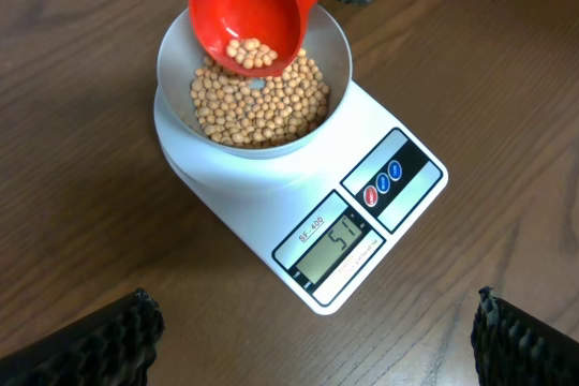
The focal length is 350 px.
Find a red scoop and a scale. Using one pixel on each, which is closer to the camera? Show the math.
Red scoop: at (270, 20), depth ~ 20.0 cm
Scale: at (321, 205), depth ~ 25.8 cm
Comparison: 20.0 < 25.8
Closer to the camera: red scoop
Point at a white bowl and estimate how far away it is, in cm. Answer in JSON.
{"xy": [325, 43], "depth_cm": 24.0}
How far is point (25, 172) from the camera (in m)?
0.269
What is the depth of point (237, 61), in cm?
20.9
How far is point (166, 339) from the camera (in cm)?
24.5
